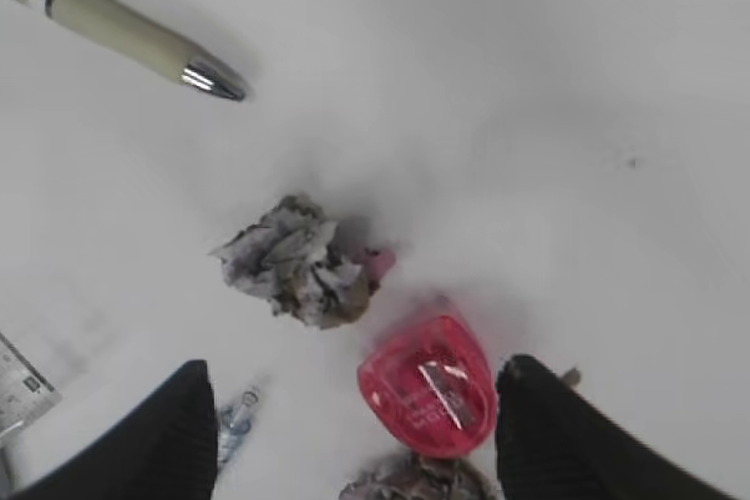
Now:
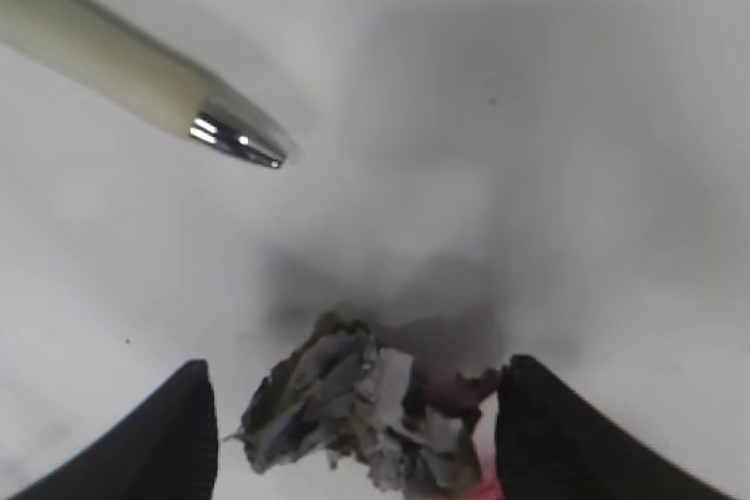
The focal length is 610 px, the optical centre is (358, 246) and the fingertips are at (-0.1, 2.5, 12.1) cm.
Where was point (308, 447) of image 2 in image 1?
[261, 279]
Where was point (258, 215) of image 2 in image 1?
[230, 132]
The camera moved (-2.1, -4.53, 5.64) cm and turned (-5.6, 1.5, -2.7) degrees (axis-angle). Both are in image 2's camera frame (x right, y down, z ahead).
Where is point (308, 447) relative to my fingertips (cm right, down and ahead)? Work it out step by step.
Match in image 1: (261, 279)
Lens distortion: small
Corrected for the turn = (261, 279) rotated by (5.6, -1.5, 2.7) degrees = (245, 214)
Parallax in y = 214 - 447 = -233 px
Pixels from centre = 214 - 246 = -32 px
Depth = (focal length * move down - pixels from centre * move ahead) / parallax = (610 * (-4.53) - (-32) * 5.64) / (-233) = (-2763.3 - (-180.48)) / (-233) = -2582.82 / (-233) = 11.1 cm
Right of the camera = (x - centre x) * depth / focal length = (308 - 358) * 11.1 / 610 = -0.9 cm
Down from the camera = (y - centre y) * depth / focal length = (447 - 246) * 11.1 / 610 = 3.7 cm
Offset = (right, down, depth) - fingertips = (-0.9, 3.7, 11.1) - (-0.1, 2.5, 12.1) = (-0.8, 1.2, -1.0) cm
Is that point where the fingertips would close? yes
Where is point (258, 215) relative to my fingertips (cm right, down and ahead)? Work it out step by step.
Match in image 1: (230, 132)
Lens distortion: small
Corrected for the turn = (230, 132) rotated by (5.6, -1.5, 2.7) degrees = (217, 62)
Parallax in y = 62 - 215 = -153 px
Pixels from centre = 62 - 246 = -184 px
Depth = (focal length * move down - pixels from centre * move ahead) / parallax = (610 * (-4.53) - (-184) * 5.64) / (-153) = (-2763.3 - (-1037.76)) / (-153) = -1725.54 / (-153) = 11.3 cm
Right of the camera = (x - centre x) * depth / focal length = (258 - 358) * 11.3 / 610 = -1.9 cm
Down from the camera = (y - centre y) * depth / focal length = (215 - 246) * 11.3 / 610 = -0.6 cm
Offset = (right, down, depth) - fingertips = (-1.9, -0.6, 11.3) - (-0.1, 2.5, 12.1) = (-1.8, -3.1, -0.8) cm
Is that point where the fingertips would close? no
